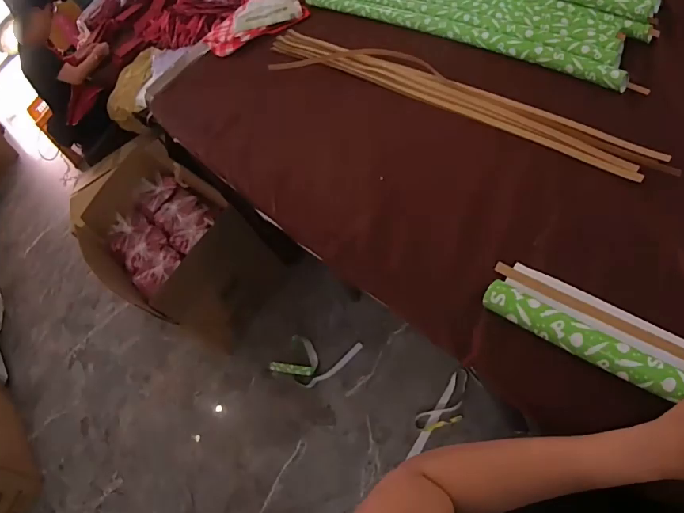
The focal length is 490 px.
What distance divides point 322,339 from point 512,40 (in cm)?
105.7

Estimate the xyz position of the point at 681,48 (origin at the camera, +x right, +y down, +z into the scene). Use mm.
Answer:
(472, -290, 518)

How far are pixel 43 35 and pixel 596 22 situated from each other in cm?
230.9

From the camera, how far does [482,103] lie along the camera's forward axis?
60.5cm

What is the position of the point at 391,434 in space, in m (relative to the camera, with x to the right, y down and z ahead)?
(0.109, 0.469, 1.217)

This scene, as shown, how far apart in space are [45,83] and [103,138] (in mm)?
428

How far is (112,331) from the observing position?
184.9 cm

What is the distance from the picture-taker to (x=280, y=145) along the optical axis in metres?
0.734

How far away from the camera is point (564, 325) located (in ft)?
1.326

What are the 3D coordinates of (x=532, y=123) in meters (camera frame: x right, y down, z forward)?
(0.236, -0.165, 0.557)

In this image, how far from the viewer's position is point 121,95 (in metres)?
1.727

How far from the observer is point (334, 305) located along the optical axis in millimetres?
1519

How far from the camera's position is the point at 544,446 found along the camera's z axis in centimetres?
34.3

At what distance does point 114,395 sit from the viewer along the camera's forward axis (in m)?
1.712

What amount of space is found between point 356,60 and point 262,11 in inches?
13.16

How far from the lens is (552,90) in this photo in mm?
572
